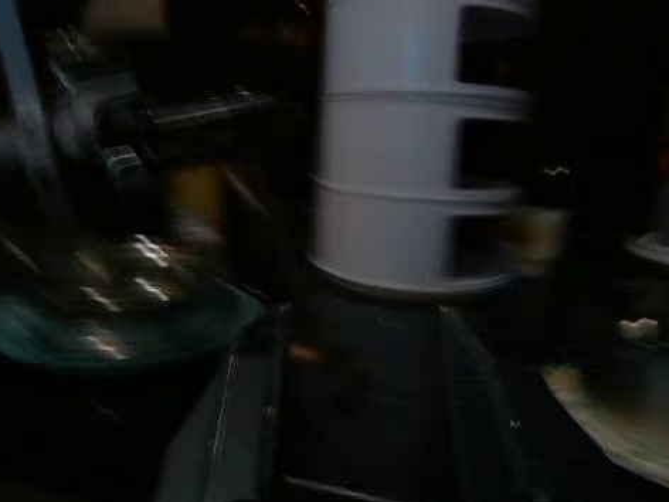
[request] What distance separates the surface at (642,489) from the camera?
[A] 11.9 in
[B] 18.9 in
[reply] A
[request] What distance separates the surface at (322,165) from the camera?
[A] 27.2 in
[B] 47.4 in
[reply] A
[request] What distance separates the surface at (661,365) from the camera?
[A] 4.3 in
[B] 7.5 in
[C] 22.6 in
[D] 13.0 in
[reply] D
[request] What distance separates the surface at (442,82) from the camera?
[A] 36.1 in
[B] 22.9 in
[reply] B
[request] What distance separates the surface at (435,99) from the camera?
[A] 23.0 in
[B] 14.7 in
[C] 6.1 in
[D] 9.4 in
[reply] A
